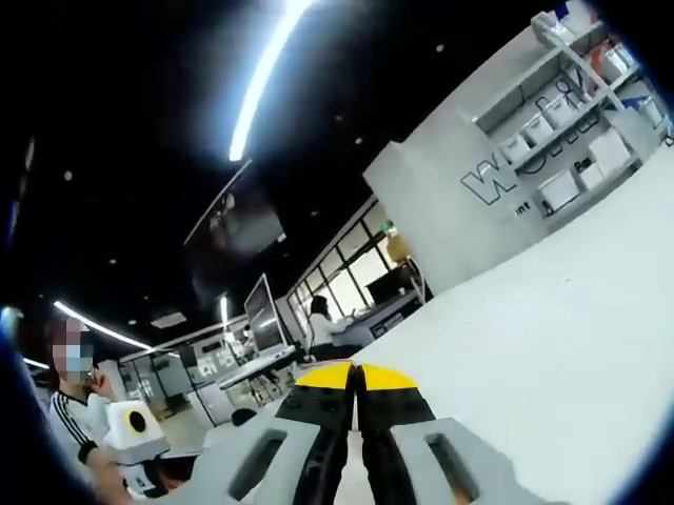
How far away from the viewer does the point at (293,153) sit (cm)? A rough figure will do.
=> 244 cm from the camera.
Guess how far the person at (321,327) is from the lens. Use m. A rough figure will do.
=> About 2.36 m from the camera.
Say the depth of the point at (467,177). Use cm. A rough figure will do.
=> Roughly 234 cm.
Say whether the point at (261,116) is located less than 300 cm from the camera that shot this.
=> Yes.
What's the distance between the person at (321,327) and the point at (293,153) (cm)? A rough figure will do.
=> Roughly 209 cm.
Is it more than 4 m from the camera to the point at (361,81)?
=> No.
